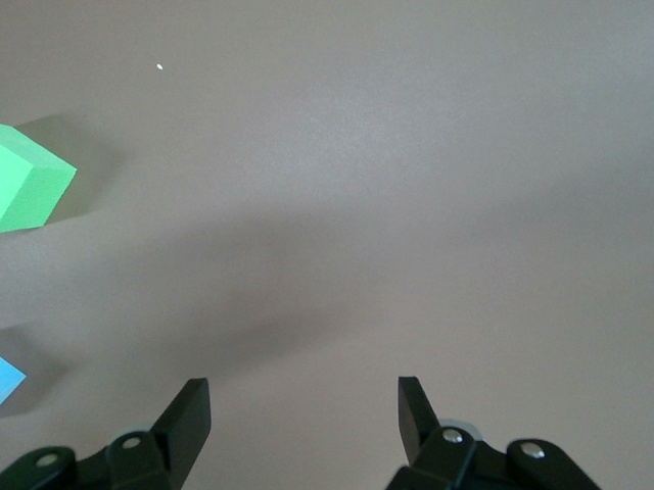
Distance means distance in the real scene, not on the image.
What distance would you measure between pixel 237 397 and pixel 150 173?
0.737 ft

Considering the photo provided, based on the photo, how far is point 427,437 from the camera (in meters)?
0.112

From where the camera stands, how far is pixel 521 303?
39.3 centimetres

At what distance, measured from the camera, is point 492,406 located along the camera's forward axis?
0.407 meters

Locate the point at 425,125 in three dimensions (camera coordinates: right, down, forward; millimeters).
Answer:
(88, -111, 359)

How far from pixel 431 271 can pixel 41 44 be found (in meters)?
0.390

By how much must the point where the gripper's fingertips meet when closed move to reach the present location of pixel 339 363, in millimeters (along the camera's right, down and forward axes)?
(21, 55, 221)

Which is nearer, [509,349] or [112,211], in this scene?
[112,211]

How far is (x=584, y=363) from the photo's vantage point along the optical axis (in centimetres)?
40.8

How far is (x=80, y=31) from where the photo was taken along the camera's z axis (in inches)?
12.79

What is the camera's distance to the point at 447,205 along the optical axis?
0.372 metres

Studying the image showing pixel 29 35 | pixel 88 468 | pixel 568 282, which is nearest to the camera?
pixel 88 468

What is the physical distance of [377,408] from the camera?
1.298 ft

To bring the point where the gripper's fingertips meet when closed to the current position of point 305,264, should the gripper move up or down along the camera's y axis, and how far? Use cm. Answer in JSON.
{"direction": "up", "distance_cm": 4.3}

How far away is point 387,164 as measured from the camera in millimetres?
362

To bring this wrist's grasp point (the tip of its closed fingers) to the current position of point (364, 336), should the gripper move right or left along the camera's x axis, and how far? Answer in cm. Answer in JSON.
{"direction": "right", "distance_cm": 4.5}

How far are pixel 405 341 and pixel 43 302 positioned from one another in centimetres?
33.7

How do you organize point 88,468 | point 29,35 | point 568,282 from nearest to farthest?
point 88,468 < point 29,35 < point 568,282

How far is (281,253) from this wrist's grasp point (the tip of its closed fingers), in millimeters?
211

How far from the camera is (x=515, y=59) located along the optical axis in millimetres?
358

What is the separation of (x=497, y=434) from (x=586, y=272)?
191 millimetres

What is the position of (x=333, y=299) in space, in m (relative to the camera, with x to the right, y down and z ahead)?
(0.004, 0.050, 0.375)

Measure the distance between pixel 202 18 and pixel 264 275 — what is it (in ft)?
0.744

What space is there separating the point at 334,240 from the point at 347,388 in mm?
148

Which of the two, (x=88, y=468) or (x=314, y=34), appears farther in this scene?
(x=314, y=34)

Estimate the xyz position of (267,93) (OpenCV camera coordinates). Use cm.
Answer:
(-5.4, -13.4, 34.4)
